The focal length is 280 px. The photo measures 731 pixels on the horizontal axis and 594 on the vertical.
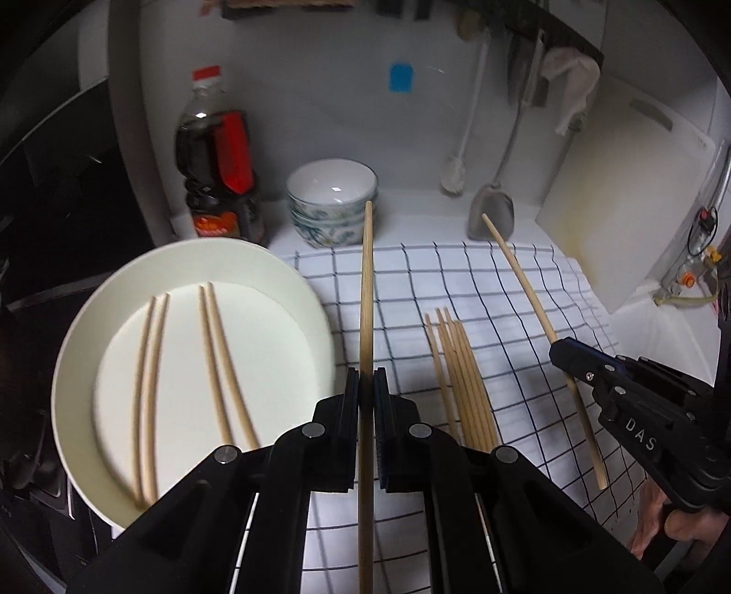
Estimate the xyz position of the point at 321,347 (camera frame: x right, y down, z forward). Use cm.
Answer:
(-3.4, 3.2, 21.3)

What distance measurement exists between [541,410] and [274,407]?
0.926 feet

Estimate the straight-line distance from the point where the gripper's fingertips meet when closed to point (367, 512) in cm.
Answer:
6.3

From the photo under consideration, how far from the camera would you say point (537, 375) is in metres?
0.287

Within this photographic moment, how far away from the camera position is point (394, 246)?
369 mm

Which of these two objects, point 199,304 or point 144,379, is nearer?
point 144,379

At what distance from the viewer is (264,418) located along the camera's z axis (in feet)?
0.689

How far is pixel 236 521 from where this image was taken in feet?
0.163

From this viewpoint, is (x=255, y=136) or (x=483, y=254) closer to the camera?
(x=255, y=136)

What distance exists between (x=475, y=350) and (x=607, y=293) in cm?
33.2

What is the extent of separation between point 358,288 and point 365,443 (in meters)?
0.242

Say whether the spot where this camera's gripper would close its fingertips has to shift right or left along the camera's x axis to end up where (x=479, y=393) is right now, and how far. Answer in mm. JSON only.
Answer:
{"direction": "right", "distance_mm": 118}

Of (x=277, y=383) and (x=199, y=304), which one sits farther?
(x=199, y=304)

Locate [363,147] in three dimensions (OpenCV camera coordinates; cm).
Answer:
(-0.4, -23.4, 36.8)

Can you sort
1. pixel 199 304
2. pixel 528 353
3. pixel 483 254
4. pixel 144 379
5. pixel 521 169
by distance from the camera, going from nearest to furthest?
1. pixel 144 379
2. pixel 199 304
3. pixel 528 353
4. pixel 483 254
5. pixel 521 169

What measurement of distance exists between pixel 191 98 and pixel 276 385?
14.90 inches

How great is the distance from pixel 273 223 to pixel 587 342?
1.696ft

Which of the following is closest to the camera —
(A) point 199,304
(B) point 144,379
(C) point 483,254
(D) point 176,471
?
(D) point 176,471

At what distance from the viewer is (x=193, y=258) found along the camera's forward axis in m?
0.268

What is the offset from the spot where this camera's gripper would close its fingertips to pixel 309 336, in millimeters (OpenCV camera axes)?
(-52, -7, 123)

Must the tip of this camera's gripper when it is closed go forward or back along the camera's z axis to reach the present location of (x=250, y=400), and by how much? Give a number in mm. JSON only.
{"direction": "forward", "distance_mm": 87}

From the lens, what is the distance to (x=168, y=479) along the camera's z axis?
0.515ft

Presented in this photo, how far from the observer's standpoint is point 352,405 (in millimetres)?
94

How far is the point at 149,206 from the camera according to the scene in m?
0.286

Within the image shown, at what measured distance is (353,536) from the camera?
0.172m

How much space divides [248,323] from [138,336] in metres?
0.139

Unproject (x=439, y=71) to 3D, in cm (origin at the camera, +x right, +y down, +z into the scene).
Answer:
(10.3, -32.9, 28.1)
